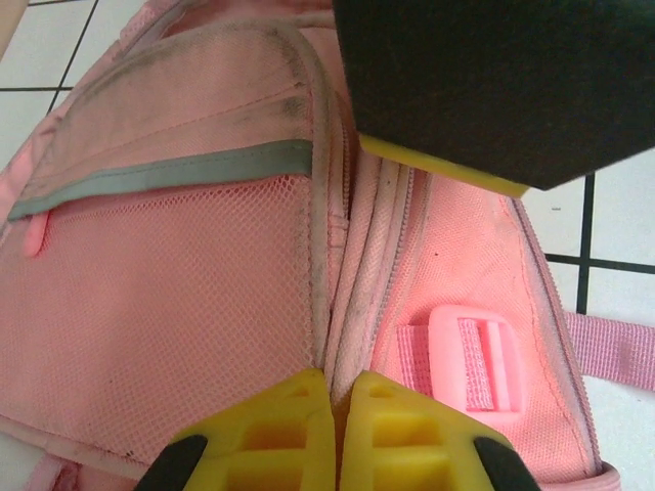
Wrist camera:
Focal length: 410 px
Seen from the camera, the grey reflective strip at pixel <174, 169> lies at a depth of six inches.
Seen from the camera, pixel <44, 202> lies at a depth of eight inches.
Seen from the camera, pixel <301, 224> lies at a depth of four inches.
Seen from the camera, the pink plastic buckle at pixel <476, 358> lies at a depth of four inches.
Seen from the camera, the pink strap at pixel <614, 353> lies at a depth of seven inches.
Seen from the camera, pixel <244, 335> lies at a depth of five inches.
